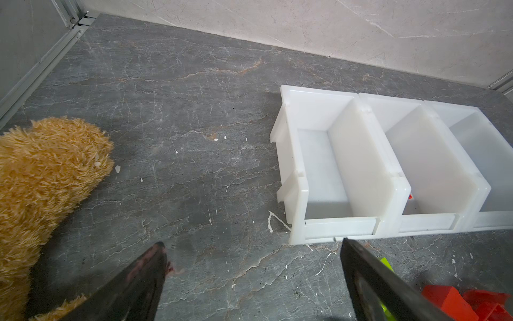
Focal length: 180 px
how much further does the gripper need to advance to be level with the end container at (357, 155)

Approximately 15.8 cm

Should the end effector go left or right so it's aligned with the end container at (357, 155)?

Right

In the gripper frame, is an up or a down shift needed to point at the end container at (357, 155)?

Down

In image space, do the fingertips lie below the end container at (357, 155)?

Yes

